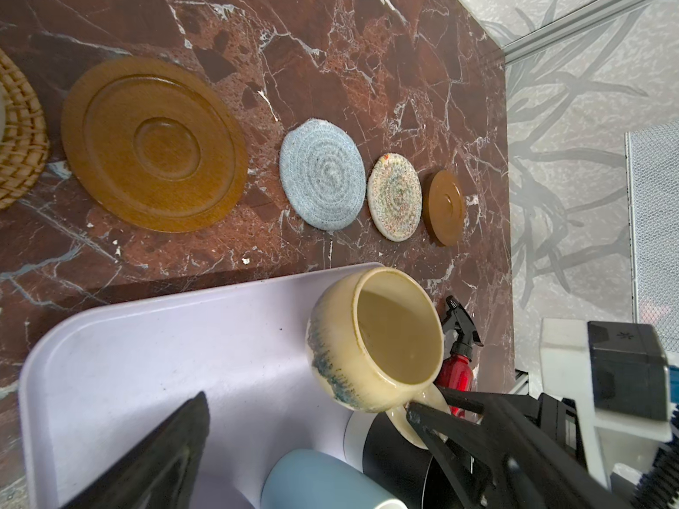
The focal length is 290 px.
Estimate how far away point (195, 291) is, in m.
0.220
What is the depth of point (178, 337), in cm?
20.9
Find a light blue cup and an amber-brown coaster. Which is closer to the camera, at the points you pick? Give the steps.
Light blue cup: at (309, 480), depth ~ 22.5 cm
Amber-brown coaster: at (153, 138), depth ~ 19.9 cm
Comparison: 19.9 < 22.5
Answer: amber-brown coaster
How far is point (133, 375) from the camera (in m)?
0.191
